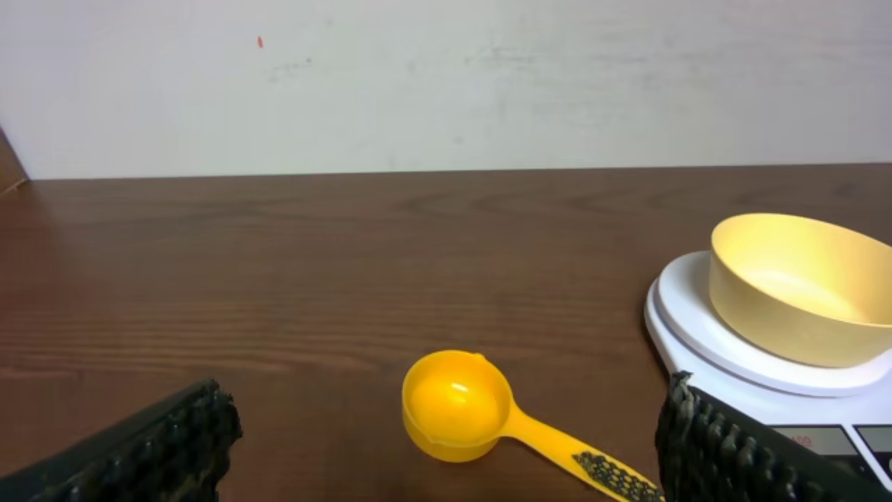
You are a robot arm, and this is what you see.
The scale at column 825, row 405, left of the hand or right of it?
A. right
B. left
A.
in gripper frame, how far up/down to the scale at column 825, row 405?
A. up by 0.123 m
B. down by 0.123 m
B.
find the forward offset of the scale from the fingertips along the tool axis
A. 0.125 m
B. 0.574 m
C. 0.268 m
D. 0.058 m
A.
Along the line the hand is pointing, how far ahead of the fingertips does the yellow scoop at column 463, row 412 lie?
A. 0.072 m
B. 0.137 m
B.
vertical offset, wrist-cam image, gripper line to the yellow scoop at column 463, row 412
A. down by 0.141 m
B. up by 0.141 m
A.
